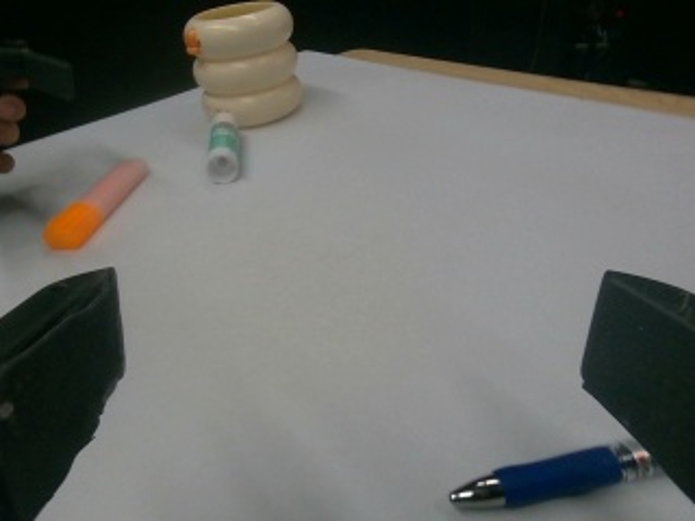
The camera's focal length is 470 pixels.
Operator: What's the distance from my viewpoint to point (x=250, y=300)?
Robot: About 0.25 m.
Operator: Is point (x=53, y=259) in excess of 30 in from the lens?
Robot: No.
